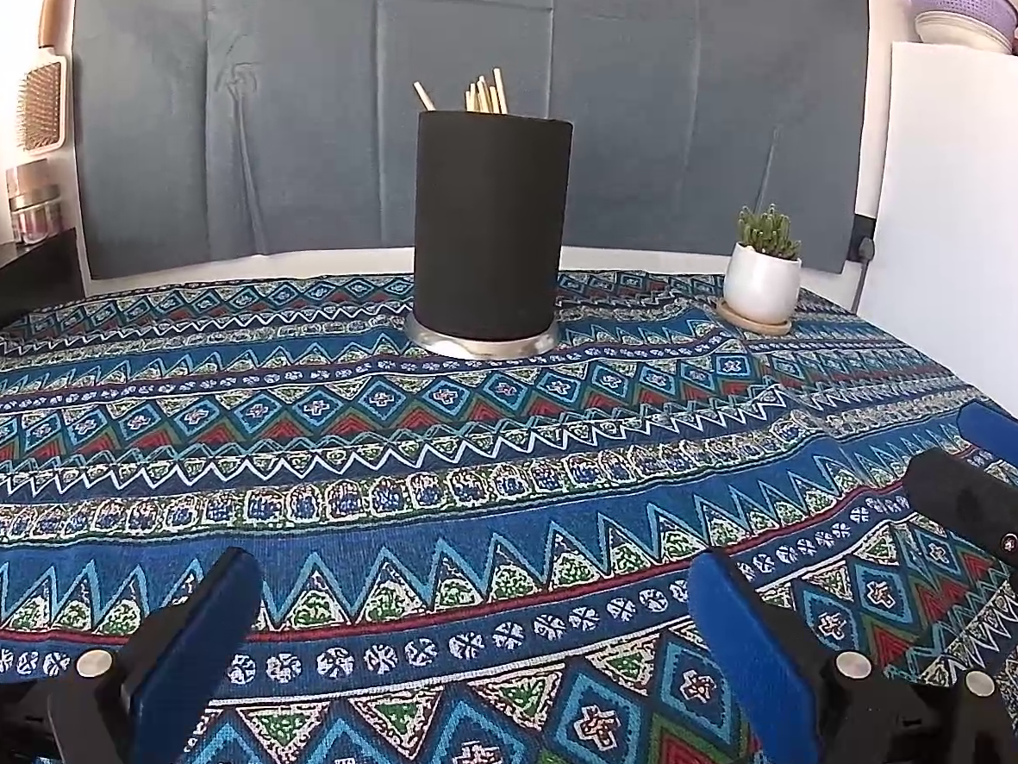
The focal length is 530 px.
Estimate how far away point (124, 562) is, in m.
0.174
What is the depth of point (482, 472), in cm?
24.3
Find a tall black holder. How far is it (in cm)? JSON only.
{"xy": [493, 230], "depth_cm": 32.6}
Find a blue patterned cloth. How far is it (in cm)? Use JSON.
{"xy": [388, 463], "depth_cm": 25.0}
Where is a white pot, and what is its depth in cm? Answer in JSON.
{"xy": [763, 278], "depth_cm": 43.6}
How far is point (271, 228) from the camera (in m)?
0.569
